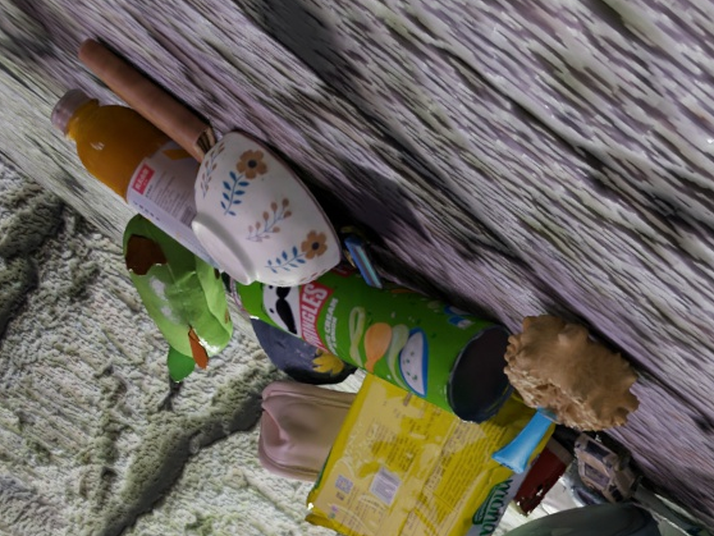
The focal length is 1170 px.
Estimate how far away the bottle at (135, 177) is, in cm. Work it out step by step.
Edge pixels: (52, 123), (207, 253)
Physical span parallel to the image plane ≈ 16.5 cm
Span in pixels = √((207 - 52)² + (253 - 123)²) = 202 px
Depth = focal length × physical span / span in pixels = 1170 × 16.5 / 202 = 95.6 cm
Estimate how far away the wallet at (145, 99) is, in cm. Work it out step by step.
Edge pixels: (81, 44), (210, 147)
Physical span parallel to the image plane ≈ 12.1 cm
Span in pixels = √((210 - 81)² + (147 - 44)²) = 165 px
Depth = focal length × physical span / span in pixels = 1170 × 12.1 / 165 = 85.8 cm
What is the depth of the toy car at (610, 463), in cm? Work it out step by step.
Edge pixels: (597, 433), (597, 502)
Physical span parallel to the image plane ≈ 5.5 cm
Span in pixels = 502 - 433 = 69 px
Depth = focal length × physical span / span in pixels = 1170 × 5.5 / 69 = 93.3 cm
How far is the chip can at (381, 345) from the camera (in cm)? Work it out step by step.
Edge pixels: (234, 286), (515, 419)
Physical span parallel to the image plane ≈ 22.4 cm
Span in pixels = √((515 - 234)² + (419 - 286)²) = 311 px
Depth = focal length × physical span / span in pixels = 1170 × 22.4 / 311 = 84.3 cm
